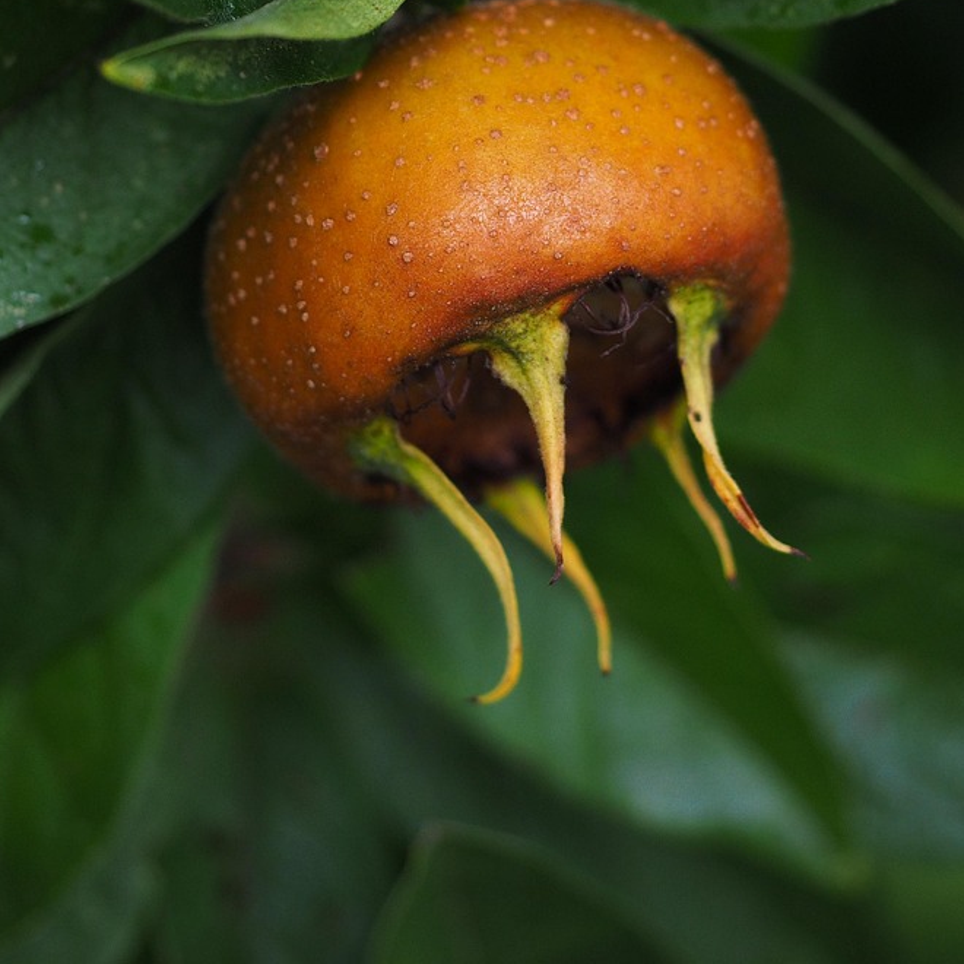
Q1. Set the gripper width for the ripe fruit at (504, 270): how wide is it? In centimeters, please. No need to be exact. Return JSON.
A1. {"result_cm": 3}

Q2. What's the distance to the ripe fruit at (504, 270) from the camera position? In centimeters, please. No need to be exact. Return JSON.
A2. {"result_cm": 14}

